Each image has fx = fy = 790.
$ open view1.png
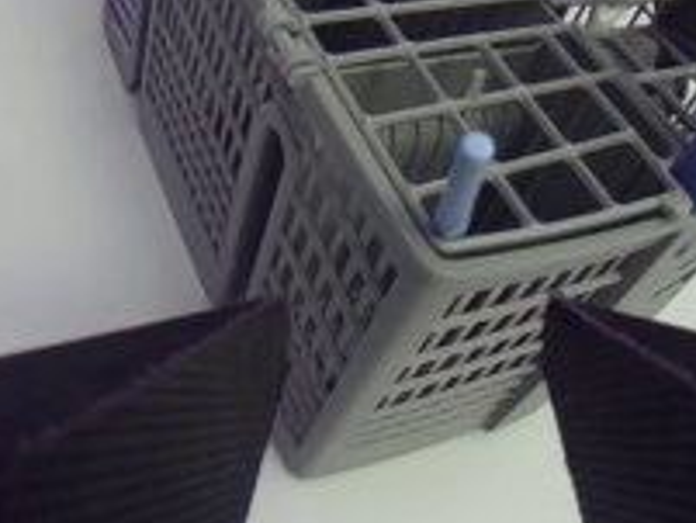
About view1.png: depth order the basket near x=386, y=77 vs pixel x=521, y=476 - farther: pixel x=521, y=476
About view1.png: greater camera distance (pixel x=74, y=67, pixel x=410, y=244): pixel x=74, y=67
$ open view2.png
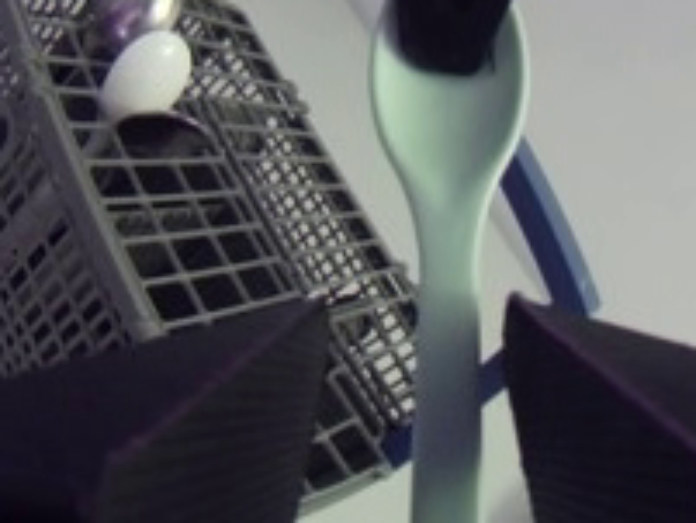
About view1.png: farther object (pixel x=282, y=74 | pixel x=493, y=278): pixel x=282, y=74
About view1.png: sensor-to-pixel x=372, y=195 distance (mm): 139
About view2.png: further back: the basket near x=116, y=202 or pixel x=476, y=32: basket near x=116, y=202
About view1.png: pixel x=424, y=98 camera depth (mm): 159
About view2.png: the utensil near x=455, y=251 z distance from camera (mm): 116
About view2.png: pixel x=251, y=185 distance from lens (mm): 292
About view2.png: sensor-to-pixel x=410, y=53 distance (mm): 118
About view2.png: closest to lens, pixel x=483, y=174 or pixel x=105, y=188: pixel x=483, y=174
